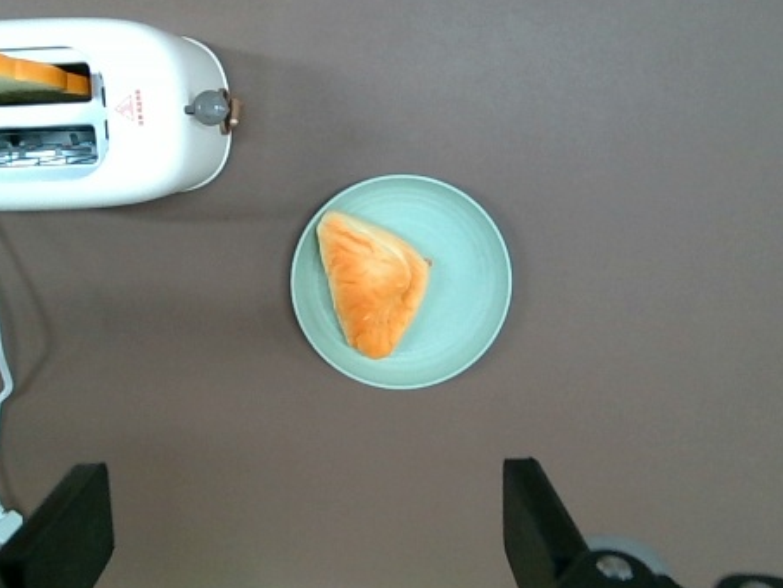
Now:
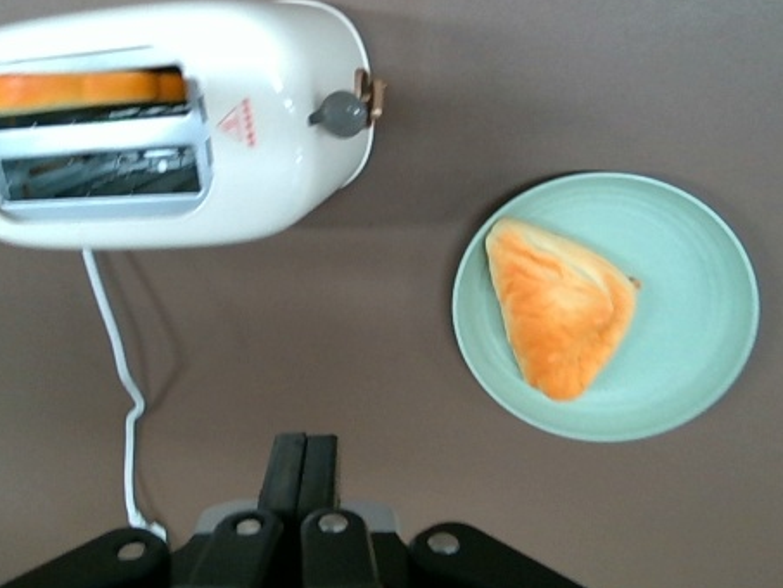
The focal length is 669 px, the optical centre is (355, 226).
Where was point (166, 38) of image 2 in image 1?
[78, 42]
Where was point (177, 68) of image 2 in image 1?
[85, 65]
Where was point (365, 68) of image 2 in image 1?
[226, 89]
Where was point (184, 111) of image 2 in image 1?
[86, 99]
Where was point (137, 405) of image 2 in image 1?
[6, 386]
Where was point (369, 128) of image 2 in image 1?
[227, 136]
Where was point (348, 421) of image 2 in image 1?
[201, 391]
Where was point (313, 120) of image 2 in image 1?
[188, 111]
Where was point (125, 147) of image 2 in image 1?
[33, 127]
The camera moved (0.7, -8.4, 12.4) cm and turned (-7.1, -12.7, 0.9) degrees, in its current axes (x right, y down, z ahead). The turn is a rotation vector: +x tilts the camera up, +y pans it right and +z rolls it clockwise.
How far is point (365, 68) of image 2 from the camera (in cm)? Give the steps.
Match in image 1: (226, 89)
Lens distortion: small
With the camera's turn undone = (226, 89) rotated by (7.1, 12.7, -0.9) degrees = (371, 4)
Parallax in y = 4 - 68 = -64 px
Pixels from centre = 4 - 226 = -222 px
Depth = (focal length × move down - pixels from centre × move ahead) / parallax = (669 × (-8.4) - (-222) × 12.4) / (-64) = (-5619.6 - (-2752.8)) / (-64) = -2866.8 / (-64) = 44.8 cm
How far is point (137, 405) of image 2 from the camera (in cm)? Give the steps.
Match in image 1: (6, 386)
Lens distortion: small
With the camera's turn undone = (6, 386) rotated by (7.1, 12.7, -0.9) degrees = (184, 295)
Parallax in y = 295 - 405 = -110 px
Pixels from centre = 295 - 226 = 69 px
Depth = (focal length × move down - pixels from centre × move ahead) / parallax = (669 × (-8.4) - 69 × 12.4) / (-110) = (-5619.6 - 855.6) / (-110) = -6475.2 / (-110) = 58.9 cm
